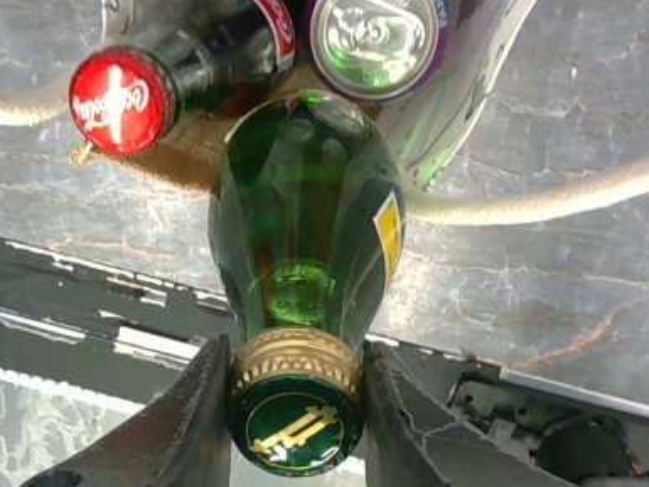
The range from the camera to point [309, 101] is 7.8 in.
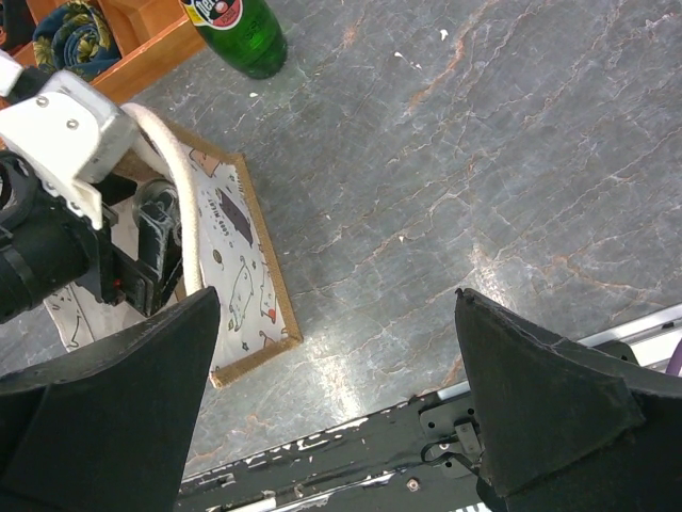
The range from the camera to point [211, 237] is 13.4 in.
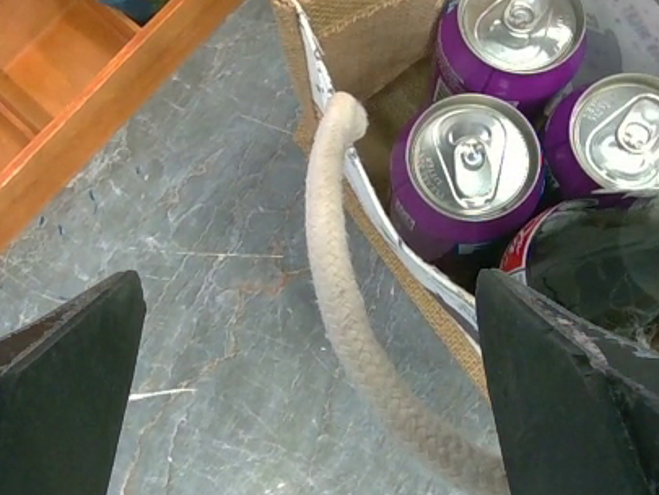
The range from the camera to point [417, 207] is 10.3 in.
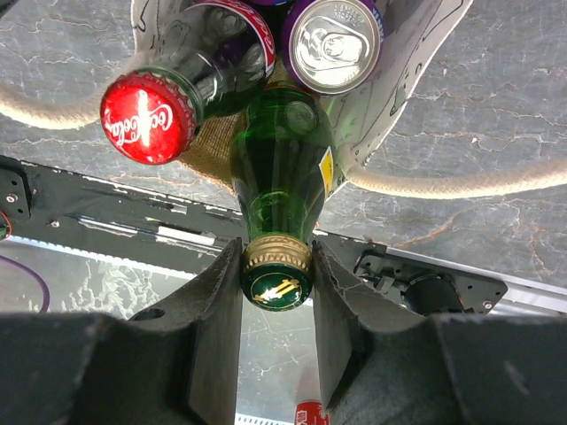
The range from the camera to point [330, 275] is 4.0 in.
